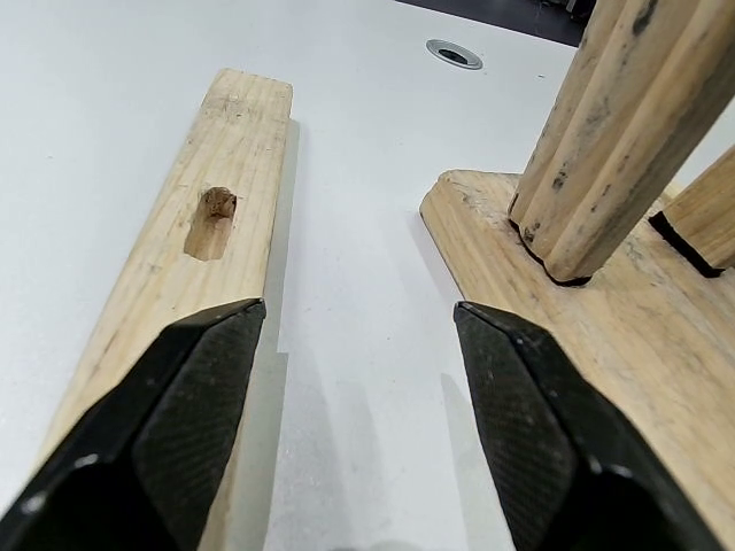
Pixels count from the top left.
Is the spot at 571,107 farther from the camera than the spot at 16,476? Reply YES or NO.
YES
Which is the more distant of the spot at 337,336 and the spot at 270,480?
The spot at 337,336
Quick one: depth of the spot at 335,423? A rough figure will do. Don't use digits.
Eleven centimetres
